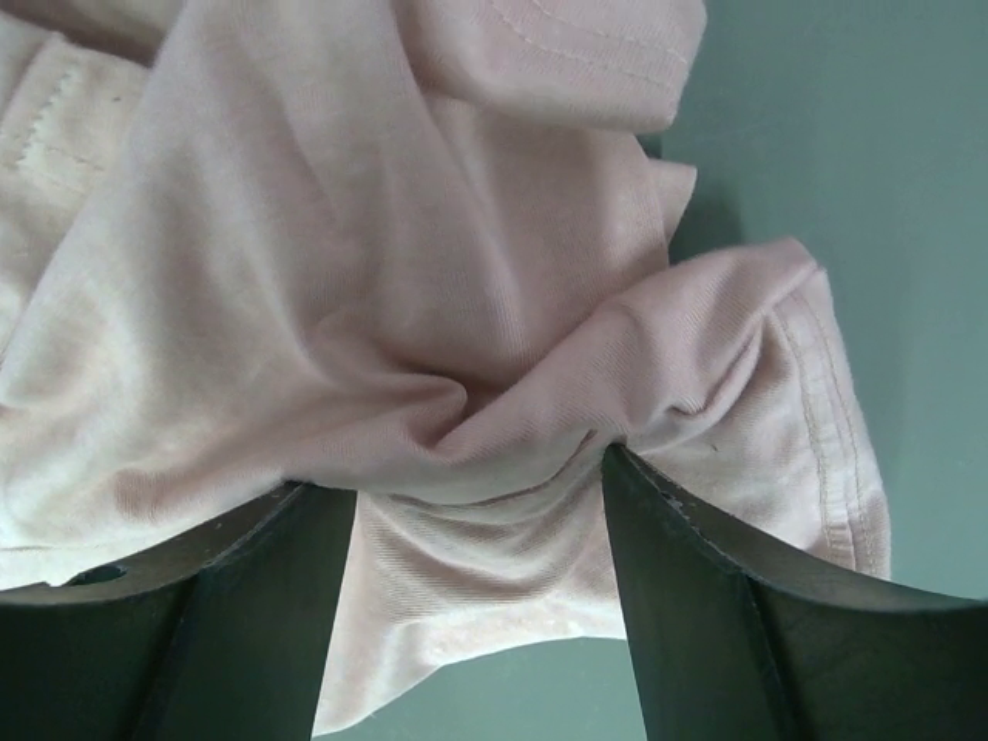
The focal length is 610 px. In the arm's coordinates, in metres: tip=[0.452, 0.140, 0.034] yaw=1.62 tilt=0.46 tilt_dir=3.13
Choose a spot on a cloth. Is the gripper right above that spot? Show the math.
Cloth: pixel (345, 247)
Where the gripper would land: (478, 457)
Offset right in the image ≈ -0.029 m
Offset up in the image ≈ 0.051 m
Image right, in the arm's axes = (cos(yaw), sin(yaw)) = (cos(1.62), sin(1.62)) = (-0.049, 0.999)
Image up, in the arm's axes = (-sin(yaw), cos(yaw)) = (-0.999, -0.049)
Move = offset right · image right + offset up · image up = -0.029 · (-0.049, 0.999) + 0.051 · (-0.999, -0.049) = (-0.050, -0.031) m
New position = tip + move = (0.452, 0.140) + (-0.050, -0.031) = (0.402, 0.109) m
Length of the move = √((-0.050)² + (-0.031)²) = 0.059 m
Lined up (within 0.02 m)? 0.059 ≥ 0.02, so no
